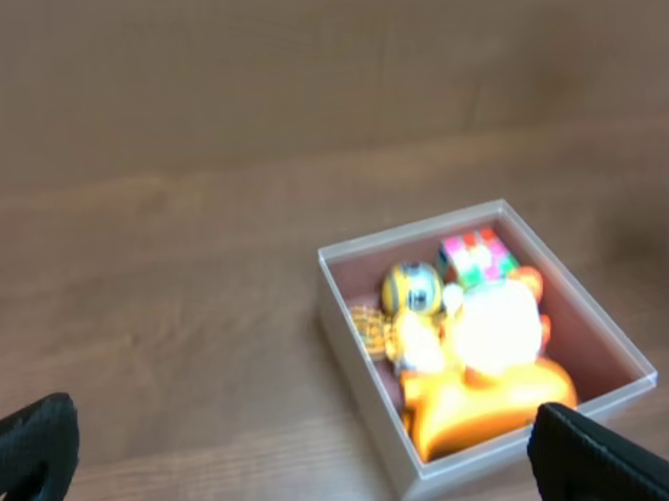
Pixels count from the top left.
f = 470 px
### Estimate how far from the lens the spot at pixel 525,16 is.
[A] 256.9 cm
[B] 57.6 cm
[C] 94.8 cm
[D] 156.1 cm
[B]

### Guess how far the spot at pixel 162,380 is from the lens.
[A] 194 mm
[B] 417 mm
[B]

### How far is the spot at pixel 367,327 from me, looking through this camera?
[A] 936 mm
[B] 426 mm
[B]

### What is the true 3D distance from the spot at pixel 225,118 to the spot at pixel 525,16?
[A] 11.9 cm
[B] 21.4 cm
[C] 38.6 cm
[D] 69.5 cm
[C]

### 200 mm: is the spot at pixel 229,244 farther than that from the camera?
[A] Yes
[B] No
[A]

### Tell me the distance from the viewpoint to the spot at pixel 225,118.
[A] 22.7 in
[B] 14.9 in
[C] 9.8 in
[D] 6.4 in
[A]

